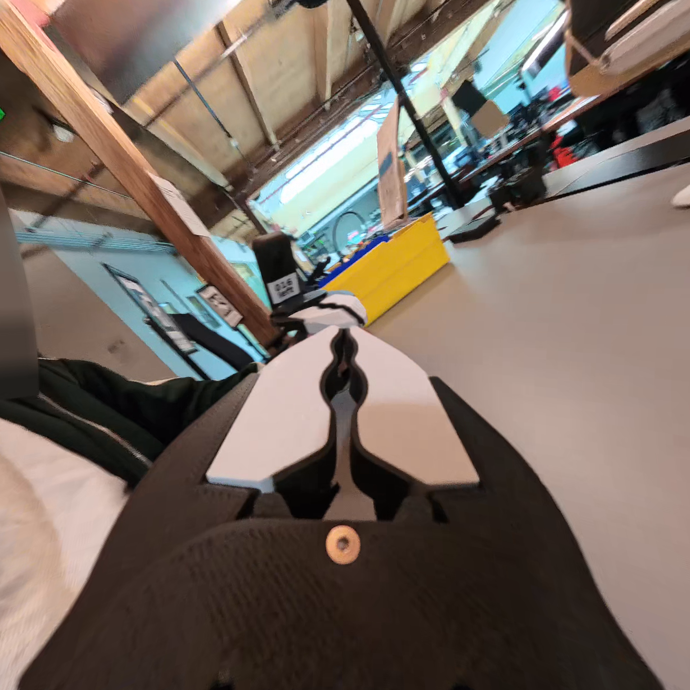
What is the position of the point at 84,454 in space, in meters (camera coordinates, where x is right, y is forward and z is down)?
(-0.270, 0.300, 0.113)

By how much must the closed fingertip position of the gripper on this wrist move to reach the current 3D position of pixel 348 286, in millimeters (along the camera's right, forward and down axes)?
(6, 403, -103)

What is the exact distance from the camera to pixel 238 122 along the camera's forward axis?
14.774ft

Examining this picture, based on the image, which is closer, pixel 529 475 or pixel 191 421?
pixel 529 475

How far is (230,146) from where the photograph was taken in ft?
15.967

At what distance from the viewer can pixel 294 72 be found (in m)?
4.365

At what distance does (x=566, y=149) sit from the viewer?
7.542 feet

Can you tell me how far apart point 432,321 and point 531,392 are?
0.215 m

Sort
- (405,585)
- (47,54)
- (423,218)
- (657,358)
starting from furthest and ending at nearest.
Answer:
(47,54) > (423,218) > (657,358) > (405,585)

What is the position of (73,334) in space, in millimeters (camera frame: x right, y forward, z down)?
(-3266, 3487, -132)

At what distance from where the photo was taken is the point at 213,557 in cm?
4.8

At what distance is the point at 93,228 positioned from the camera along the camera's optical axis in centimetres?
405.0

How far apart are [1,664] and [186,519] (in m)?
0.260

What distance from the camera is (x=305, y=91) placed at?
16.213 feet

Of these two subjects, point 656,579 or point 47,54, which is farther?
point 47,54

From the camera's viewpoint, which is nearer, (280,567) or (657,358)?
(280,567)

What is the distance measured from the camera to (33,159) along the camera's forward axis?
2.925 m

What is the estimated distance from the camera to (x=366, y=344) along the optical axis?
0.113m

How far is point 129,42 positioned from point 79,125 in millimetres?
598

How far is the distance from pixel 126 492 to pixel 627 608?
0.385m

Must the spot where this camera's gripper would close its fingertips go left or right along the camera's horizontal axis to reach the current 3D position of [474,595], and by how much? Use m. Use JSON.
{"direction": "right", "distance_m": 0.020}

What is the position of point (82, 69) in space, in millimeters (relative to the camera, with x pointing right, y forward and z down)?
(-1760, 1944, -1850)

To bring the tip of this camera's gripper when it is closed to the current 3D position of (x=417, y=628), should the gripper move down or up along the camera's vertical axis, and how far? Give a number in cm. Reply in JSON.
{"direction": "down", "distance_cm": 4.8}

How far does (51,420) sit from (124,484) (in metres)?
0.098

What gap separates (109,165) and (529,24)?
279.59 inches

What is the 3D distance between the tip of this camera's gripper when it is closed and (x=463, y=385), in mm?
147

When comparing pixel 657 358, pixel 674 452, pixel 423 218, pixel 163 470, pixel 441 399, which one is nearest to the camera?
pixel 163 470
